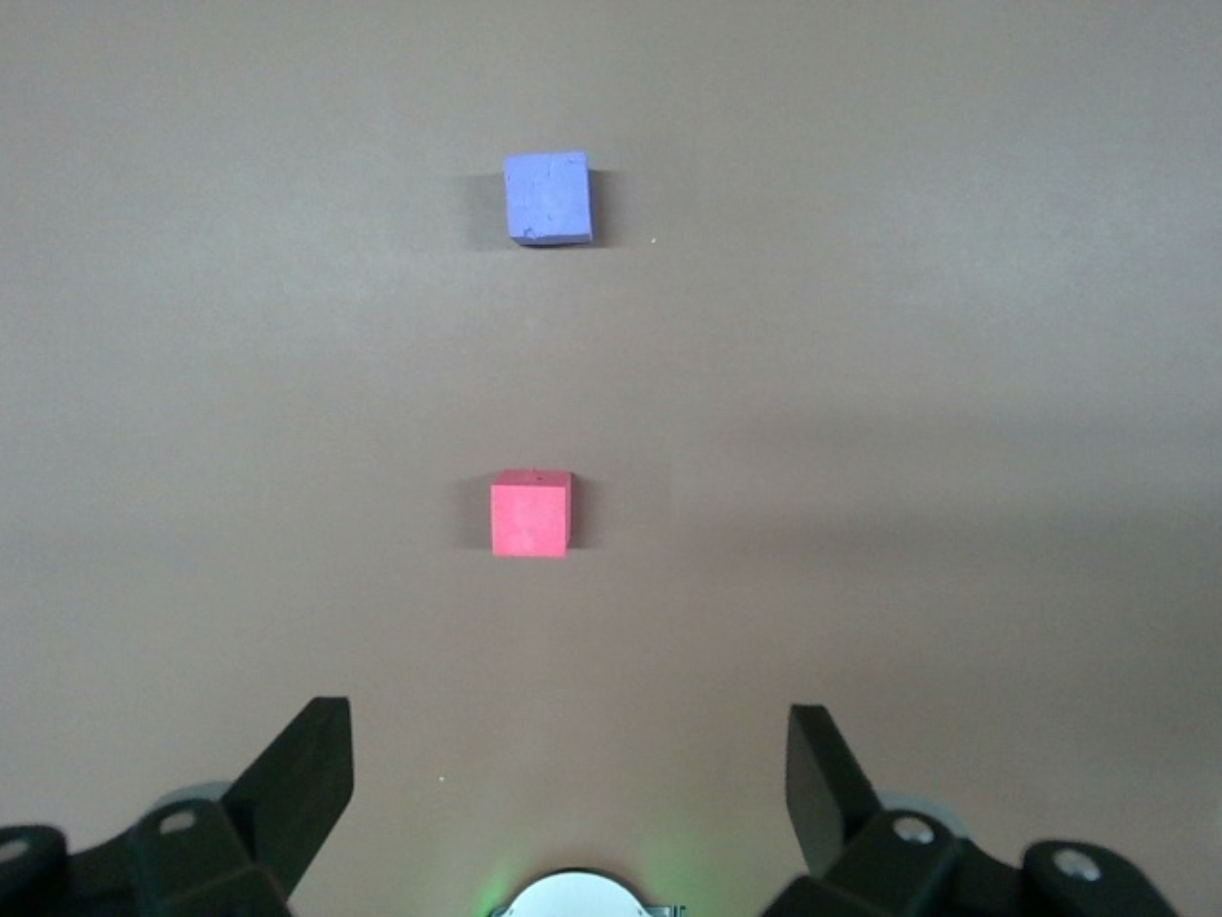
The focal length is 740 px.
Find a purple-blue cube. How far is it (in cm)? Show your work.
Pixel: (545, 182)
Endpoints: (506, 201), (588, 196)
Apparent span = √((588 − 506)² + (201 − 196)²) = 82 px
Real span ≈ 6.1 cm
Depth = focal length × real span ÷ apparent span = 740 × 6.1 ÷ 82 = 55.0 cm
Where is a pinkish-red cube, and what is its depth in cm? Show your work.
Pixel: (531, 501)
Endpoints: (531, 470), (531, 554)
Apparent span = 554 − 470 = 84 px
Real span ≈ 7.0 cm
Depth = focal length × real span ÷ apparent span = 740 × 7.0 ÷ 84 = 61.7 cm
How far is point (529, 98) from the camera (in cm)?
58.9
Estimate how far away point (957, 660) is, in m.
0.681
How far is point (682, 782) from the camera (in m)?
0.705
